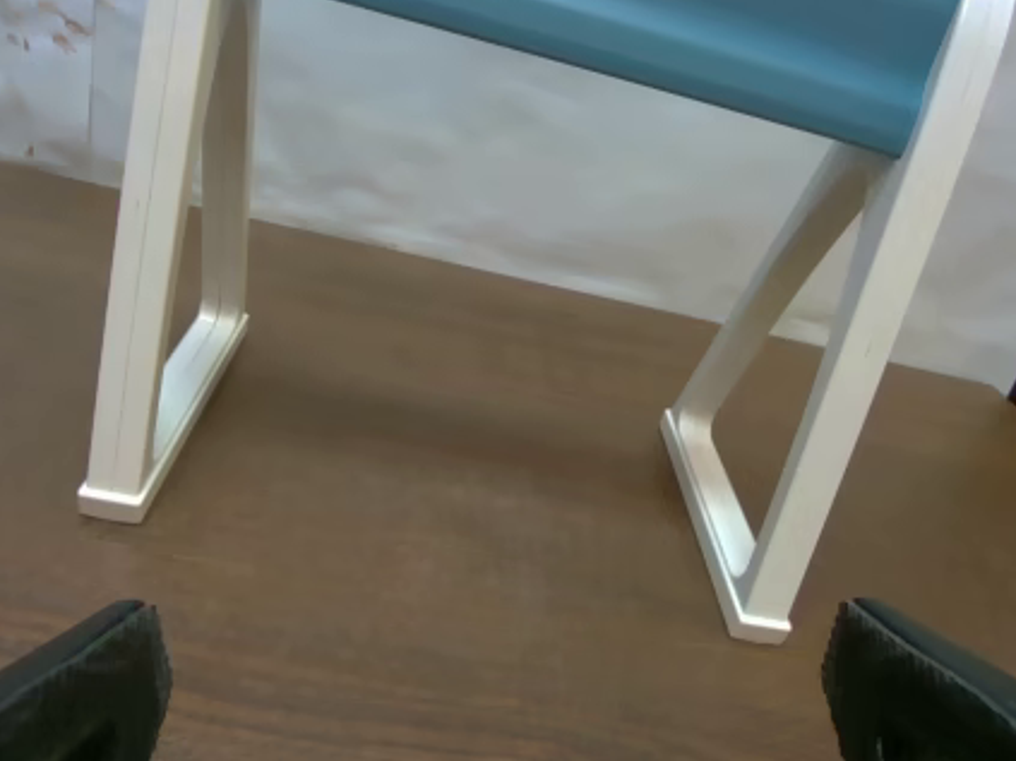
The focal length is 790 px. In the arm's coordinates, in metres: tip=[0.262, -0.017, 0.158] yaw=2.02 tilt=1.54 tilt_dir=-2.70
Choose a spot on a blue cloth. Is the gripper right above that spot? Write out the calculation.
Blue cloth: pixel (779, 25)
Going straight down, the gripper lands: below the image
Offset right in the image ≈ 0.085 m
Offset up in the image ≈ 0.241 m
Image right, in the arm's axes = (cos(yaw), sin(yaw)) = (cos(2.02), sin(2.02)) = (-0.434, 0.901)
Image up, in the arm's axes = (-sin(yaw), cos(yaw)) = (-0.901, -0.434)
Move = offset right × image right + offset up × image up = 0.085 × (-0.434, 0.901) + 0.241 × (-0.901, -0.434) = (-0.254, -0.028) m
New position = tip + move = (0.262, -0.017) + (-0.254, -0.028) = (0.008, -0.045) m
Distance to move = √((-0.254)² + (-0.028)²) = 0.256 m
Lined up (within 0.02 m)? 0.256 ≥ 0.02, so no
